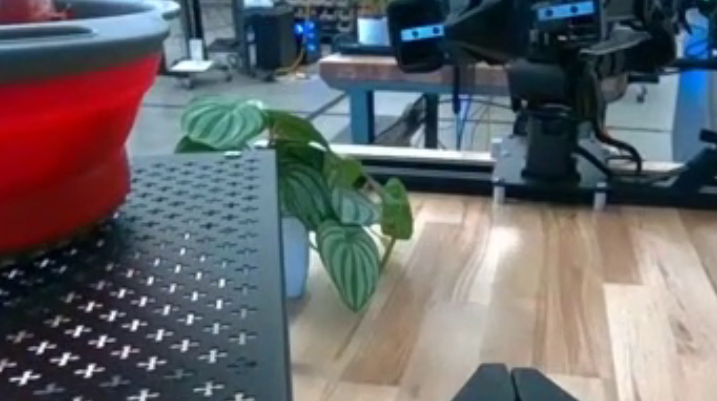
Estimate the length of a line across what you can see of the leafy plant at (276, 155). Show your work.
Real size ≈ 19.0 cm
Edges: (211, 97), (388, 256)
Apparent size = sqrt((388 - 211)^2 + (256 - 97)^2) = 238 px
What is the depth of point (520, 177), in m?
0.727
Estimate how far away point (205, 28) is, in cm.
481.1
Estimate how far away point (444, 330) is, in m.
0.461
